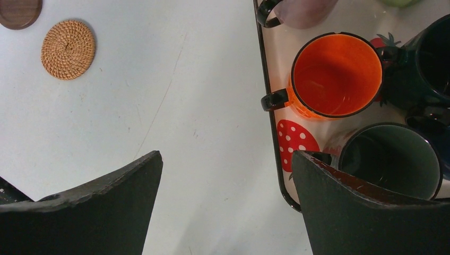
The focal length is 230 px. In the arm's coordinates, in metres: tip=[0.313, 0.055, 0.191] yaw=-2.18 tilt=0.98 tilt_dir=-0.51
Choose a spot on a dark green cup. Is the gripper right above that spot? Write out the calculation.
Dark green cup: at (416, 85)
Where the gripper would land: (244, 151)
Gap right in the image: about 0.180 m
Gap up in the image: about 0.068 m
Image right, in the arm's axes = (cos(yaw), sin(yaw)) = (cos(-2.18), sin(-2.18)) = (-0.572, -0.820)
Image up, in the arm's axes = (-sin(yaw), cos(yaw)) = (0.820, -0.572)
Move = gap right * image right + gap up * image up = 0.180 * (-0.572, -0.820) + 0.068 * (0.820, -0.572) = (-0.047, -0.186) m
Goal = tip + move = (0.313, 0.055) + (-0.047, -0.186) = (0.266, -0.131) m
Length of the move = sqrt((-0.047)^2 + (-0.186)^2) = 0.192 m
Lined up (within 0.02 m)? 0.192 >= 0.02, so no
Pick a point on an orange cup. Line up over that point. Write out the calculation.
Orange cup: at (331, 90)
Where the gripper would land: (244, 151)
Gap right in the image: about 0.119 m
Gap up in the image: about 0.083 m
Image right, in the arm's axes = (cos(yaw), sin(yaw)) = (cos(-2.18), sin(-2.18)) = (-0.572, -0.820)
Image up, in the arm's axes = (-sin(yaw), cos(yaw)) = (0.820, -0.572)
Move = gap right * image right + gap up * image up = 0.119 * (-0.572, -0.820) + 0.083 * (0.820, -0.572) = (0.000, -0.145) m
Goal = tip + move = (0.313, 0.055) + (0.000, -0.145) = (0.313, -0.090) m
Length of the move = sqrt(0.000^2 + (-0.145)^2) = 0.145 m
Lined up before moving (within 0.02 m)? 0.145 >= 0.02, so no
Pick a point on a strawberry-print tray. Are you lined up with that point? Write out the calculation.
Strawberry-print tray: at (388, 25)
Where the gripper would land: (244, 151)
Gap right in the image: about 0.194 m
Gap up in the image: about 0.169 m
Image right, in the arm's axes = (cos(yaw), sin(yaw)) = (cos(-2.18), sin(-2.18)) = (-0.572, -0.820)
Image up, in the arm's axes = (-sin(yaw), cos(yaw)) = (0.820, -0.572)
Move = gap right * image right + gap up * image up = 0.194 * (-0.572, -0.820) + 0.169 * (0.820, -0.572) = (0.028, -0.256) m
Goal = tip + move = (0.313, 0.055) + (0.028, -0.256) = (0.341, -0.201) m
Length of the move = sqrt(0.028^2 + (-0.256)^2) = 0.258 m
Lined up (within 0.02 m)? 0.258 >= 0.02, so no
